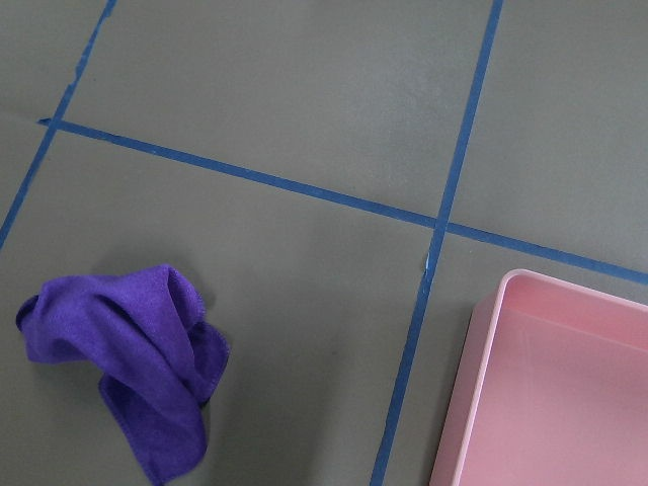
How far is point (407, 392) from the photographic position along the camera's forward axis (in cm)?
40.2

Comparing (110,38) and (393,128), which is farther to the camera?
(110,38)

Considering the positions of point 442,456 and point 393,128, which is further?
point 393,128

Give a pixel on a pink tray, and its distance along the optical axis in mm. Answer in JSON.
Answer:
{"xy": [547, 385], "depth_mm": 394}

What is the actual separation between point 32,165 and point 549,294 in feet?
1.610

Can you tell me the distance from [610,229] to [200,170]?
38.8 cm

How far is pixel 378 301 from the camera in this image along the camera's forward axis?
0.422m

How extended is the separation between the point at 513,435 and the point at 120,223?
15.80 inches

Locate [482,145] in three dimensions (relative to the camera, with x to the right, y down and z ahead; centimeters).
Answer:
(15.1, -9.3, 45.1)

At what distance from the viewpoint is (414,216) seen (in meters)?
0.438

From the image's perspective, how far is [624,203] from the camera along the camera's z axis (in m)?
0.431

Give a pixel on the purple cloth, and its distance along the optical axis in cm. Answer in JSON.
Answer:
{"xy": [133, 354], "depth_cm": 35.2}

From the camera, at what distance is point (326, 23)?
493mm

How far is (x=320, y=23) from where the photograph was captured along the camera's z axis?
19.42 inches

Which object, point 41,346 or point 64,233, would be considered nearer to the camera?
point 41,346

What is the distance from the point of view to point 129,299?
340 mm

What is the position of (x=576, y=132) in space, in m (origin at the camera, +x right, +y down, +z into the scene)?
(0.242, -0.105, 0.450)

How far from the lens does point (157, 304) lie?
1.189ft

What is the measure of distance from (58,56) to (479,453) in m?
0.569
